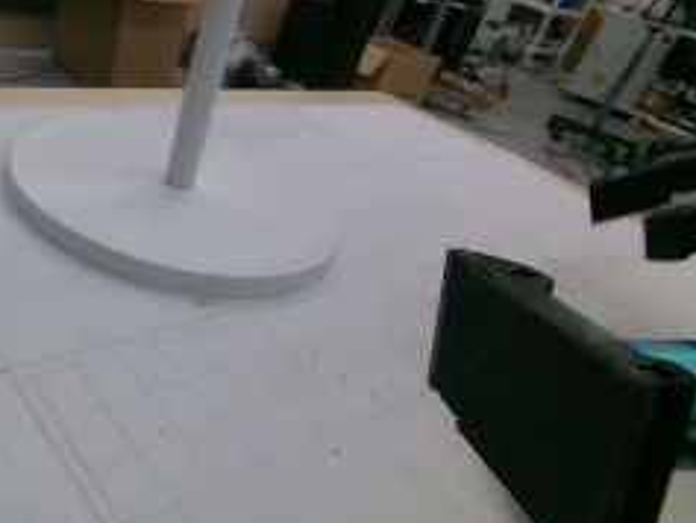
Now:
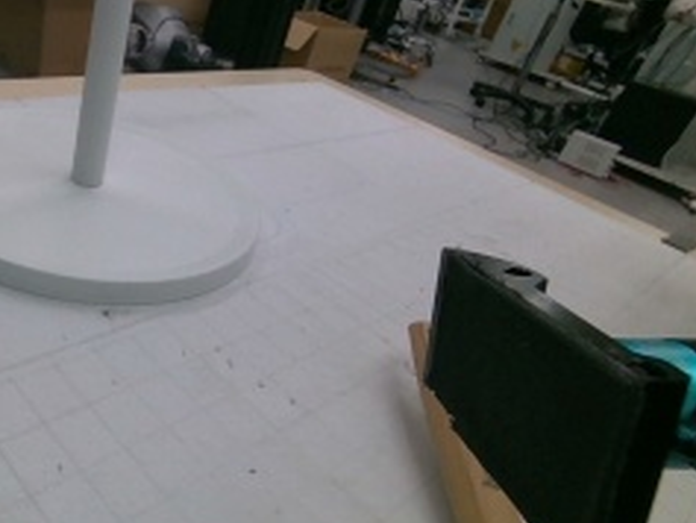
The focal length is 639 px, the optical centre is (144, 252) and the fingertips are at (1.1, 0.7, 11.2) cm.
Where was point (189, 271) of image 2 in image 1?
[274, 271]
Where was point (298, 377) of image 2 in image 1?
[377, 375]
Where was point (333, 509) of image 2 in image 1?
[413, 493]
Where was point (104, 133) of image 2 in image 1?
[199, 140]
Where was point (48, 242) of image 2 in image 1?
[147, 235]
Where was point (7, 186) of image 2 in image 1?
[108, 183]
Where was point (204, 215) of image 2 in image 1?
[288, 222]
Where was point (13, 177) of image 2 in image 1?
[113, 176]
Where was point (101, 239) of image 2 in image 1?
[194, 236]
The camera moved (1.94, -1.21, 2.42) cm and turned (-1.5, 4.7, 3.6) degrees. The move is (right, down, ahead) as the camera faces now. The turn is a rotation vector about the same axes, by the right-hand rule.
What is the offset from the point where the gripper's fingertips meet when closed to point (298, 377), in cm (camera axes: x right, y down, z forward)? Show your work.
In image 1: (377, 375)
Lens distortion: small
Without the rotation = (377, 375) rotated by (1.5, -4.7, -3.6) degrees = (325, 342)
Parallax in y = 342 - 377 = -35 px
Pixels from centre = 342 - 252 = 90 px
Depth = (focal length * move down - pixels from centre * move ahead) / parallax = (639 * (-1.21) - 90 * 2.42) / (-35) = (-773.19 - 217.8) / (-35) = -990.99 / (-35) = 28.3 cm
Right of the camera = (x - centre x) * depth / focal length = (298 - 144) * 28.3 / 639 = 6.8 cm
Down from the camera = (y - centre y) * depth / focal length = (377 - 252) * 28.3 / 639 = 5.5 cm
From the fingertips = (right, down, depth) - fingertips = (6.8, 5.5, 28.3) - (1.1, 0.7, 11.2) = (5.7, 4.8, 17.1) cm
Would the fingertips close on that exact spot? no
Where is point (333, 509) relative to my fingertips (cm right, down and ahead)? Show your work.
In image 1: (413, 493)
Lens distortion: small
Without the rotation = (413, 493) rotated by (1.5, -4.7, -3.6) degrees = (364, 452)
Parallax in y = 452 - 509 = -57 px
Pixels from centre = 452 - 252 = 200 px
Depth = (focal length * move down - pixels from centre * move ahead) / parallax = (639 * (-1.21) - 200 * 2.42) / (-57) = (-773.19 - 484) / (-57) = -1257.19 / (-57) = 22.1 cm
Right of the camera = (x - centre x) * depth / focal length = (333 - 144) * 22.1 / 639 = 6.5 cm
Down from the camera = (y - centre y) * depth / focal length = (509 - 252) * 22.1 / 639 = 8.9 cm
From the fingertips = (right, down, depth) - fingertips = (6.5, 8.9, 22.1) - (1.1, 0.7, 11.2) = (5.4, 8.2, 10.9) cm
Would the fingertips close on that exact spot? no
